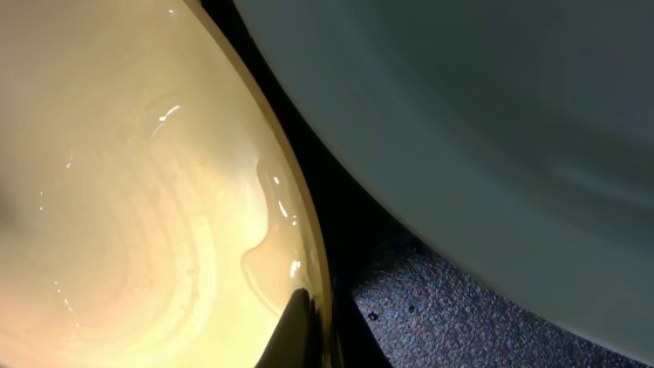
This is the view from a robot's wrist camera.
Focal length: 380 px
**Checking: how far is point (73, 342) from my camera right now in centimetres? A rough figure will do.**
13 cm from the camera.

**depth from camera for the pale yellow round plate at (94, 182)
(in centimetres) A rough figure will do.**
10 cm, roughly.

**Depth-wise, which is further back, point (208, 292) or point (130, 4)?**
Looks like point (208, 292).

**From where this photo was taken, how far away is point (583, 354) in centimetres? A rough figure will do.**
Estimated at 10 cm.

